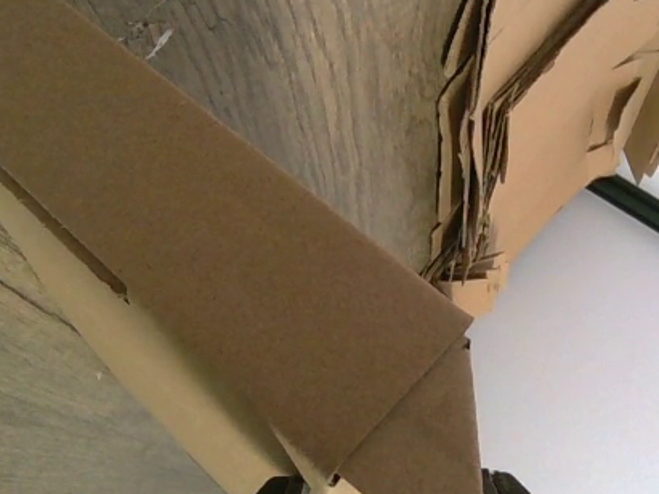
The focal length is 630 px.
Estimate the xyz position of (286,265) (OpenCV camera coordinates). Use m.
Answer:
(-0.006, 0.003, 0.096)

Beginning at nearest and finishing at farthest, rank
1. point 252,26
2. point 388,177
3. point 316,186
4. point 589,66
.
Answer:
point 252,26, point 316,186, point 388,177, point 589,66

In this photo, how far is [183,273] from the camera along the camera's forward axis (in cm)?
9.5

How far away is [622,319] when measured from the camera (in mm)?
798

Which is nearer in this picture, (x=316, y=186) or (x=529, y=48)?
(x=316, y=186)

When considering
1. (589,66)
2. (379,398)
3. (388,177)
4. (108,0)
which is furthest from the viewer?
(589,66)

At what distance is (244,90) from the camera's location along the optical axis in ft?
0.786

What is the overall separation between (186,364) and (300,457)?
25 mm

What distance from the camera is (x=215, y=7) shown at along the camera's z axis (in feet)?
0.672

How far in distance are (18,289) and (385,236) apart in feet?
0.926

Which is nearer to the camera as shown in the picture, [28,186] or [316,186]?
[28,186]

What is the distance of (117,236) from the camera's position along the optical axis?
98 mm

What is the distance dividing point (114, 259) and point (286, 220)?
0.085 feet

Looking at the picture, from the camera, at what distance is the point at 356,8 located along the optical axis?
0.872ft

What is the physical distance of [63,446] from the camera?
0.279 metres

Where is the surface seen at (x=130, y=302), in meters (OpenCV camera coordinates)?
(-0.029, 0.008, 0.096)

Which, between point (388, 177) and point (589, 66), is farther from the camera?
point (589, 66)

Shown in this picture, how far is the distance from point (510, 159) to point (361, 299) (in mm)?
446

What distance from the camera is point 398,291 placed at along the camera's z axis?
0.094 meters

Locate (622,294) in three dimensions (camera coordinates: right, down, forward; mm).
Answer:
(395, 63, 813)

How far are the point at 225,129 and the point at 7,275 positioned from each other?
126mm

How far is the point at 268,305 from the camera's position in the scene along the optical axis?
9.3 centimetres
